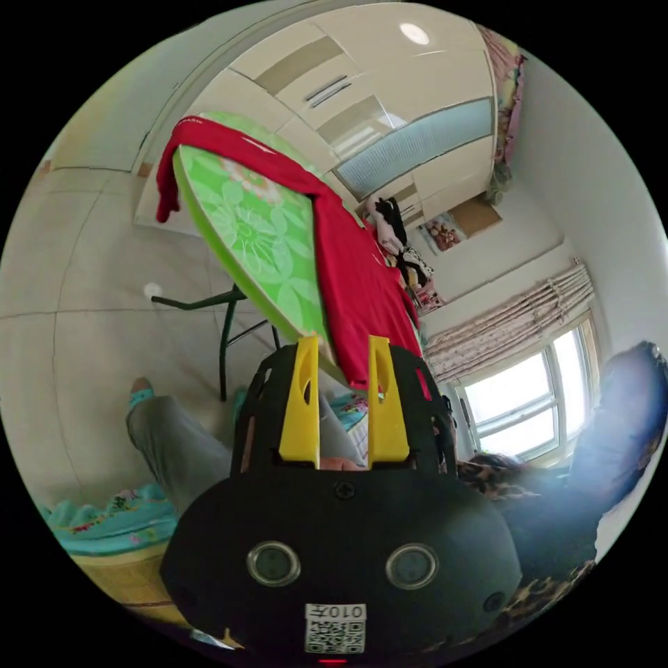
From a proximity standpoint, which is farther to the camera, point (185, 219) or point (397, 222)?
point (397, 222)

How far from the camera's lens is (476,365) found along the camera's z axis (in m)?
1.996

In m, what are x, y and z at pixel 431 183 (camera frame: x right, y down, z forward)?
(0.955, -1.586, 1.439)

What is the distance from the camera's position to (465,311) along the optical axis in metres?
2.135

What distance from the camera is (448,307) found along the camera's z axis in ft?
7.383

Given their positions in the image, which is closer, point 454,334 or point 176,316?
point 176,316

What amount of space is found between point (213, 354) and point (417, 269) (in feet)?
7.081

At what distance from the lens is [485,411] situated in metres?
2.315

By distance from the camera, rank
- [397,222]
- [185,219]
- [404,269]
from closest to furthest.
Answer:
[185,219] < [397,222] < [404,269]

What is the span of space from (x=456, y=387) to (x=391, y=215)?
7.089 feet

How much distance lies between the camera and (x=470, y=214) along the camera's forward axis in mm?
1987

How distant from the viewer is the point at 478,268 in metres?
2.070

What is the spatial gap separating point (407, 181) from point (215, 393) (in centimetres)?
227.1

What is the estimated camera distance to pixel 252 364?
1263 millimetres

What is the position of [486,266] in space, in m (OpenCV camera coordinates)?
(1.962, -0.976, 2.015)

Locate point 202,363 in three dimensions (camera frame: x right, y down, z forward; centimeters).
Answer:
(-81.3, 13.6, 101.9)

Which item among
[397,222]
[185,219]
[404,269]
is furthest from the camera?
[404,269]

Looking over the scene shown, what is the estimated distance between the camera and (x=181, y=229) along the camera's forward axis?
1.036 metres

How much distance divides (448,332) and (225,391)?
2.358m

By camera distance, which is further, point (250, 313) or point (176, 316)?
point (250, 313)

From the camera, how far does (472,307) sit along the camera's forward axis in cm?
208.6

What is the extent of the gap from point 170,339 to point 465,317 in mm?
2885

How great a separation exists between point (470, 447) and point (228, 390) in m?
2.929
